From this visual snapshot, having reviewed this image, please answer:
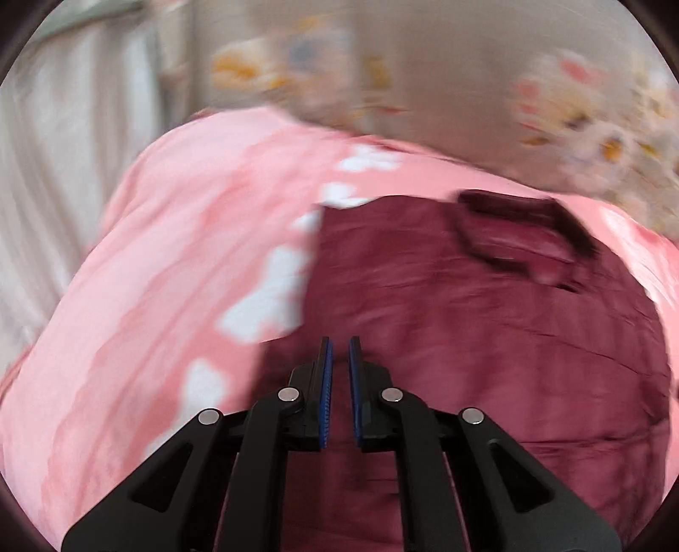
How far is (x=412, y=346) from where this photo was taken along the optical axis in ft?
0.63

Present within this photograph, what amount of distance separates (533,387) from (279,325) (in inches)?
8.91

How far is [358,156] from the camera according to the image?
41.9 cm

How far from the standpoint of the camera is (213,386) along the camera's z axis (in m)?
0.18

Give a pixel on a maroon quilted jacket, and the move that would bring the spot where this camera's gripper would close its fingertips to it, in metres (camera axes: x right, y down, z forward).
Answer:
[488, 331], offset (0.128, 0.013, 0.065)

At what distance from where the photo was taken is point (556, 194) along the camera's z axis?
401 millimetres

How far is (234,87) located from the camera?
1.325 ft

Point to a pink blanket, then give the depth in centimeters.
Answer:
[161,276], 26.6 centimeters

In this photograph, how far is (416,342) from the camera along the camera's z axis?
0.641 ft

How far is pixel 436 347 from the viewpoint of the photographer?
0.19 metres

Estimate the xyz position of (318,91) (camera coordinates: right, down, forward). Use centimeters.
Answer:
(-4.0, -35.3, 40.9)

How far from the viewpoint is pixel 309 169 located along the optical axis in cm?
37.8

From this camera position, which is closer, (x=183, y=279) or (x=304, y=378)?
(x=304, y=378)

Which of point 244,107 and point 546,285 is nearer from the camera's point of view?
point 546,285

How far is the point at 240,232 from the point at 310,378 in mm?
273

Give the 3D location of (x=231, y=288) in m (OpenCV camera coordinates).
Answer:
(-0.110, 0.013, 0.252)

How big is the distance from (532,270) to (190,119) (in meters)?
0.63

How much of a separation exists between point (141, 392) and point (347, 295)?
212mm

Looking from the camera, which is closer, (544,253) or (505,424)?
(505,424)
